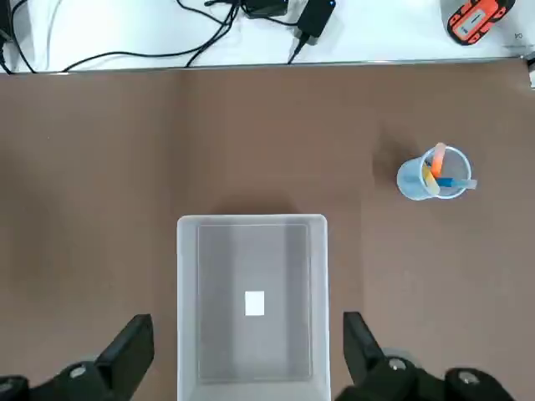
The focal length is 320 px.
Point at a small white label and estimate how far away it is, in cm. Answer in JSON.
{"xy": [255, 303], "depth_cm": 60.3}
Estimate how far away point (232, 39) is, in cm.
64.5
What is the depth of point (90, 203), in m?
0.61
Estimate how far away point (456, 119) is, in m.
0.65
